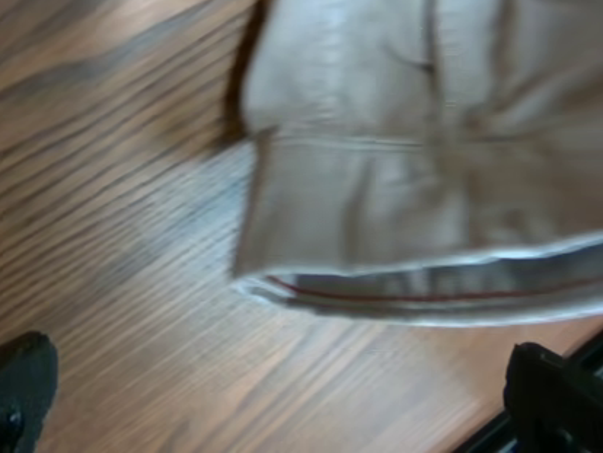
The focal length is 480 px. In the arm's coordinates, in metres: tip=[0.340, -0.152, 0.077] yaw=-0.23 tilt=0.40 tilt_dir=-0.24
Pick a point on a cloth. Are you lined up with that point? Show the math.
Cloth: pixel (497, 91)
Going straight down, the gripper lands at: (186, 185)
Gap right in the image ~ 0.117 m
Gap up in the image ~ 0.028 m
Image right, in the arm's axes = (cos(yaw), sin(yaw)) = (cos(-0.23), sin(-0.23)) = (0.974, -0.228)
Image up, in the arm's axes = (-sin(yaw), cos(yaw)) = (0.228, 0.974)
Move = gap right * image right + gap up * image up = 0.117 * (0.974, -0.228) + 0.028 * (0.228, 0.974) = (0.120, 0.001) m
New position = tip + move = (0.340, -0.152) + (0.120, 0.001) = (0.460, -0.151) m
Distance to move = sqrt(0.120**2 + 0.001**2) = 0.120 m
Lined up (within 0.02 m)? 0.120 >= 0.02, so no
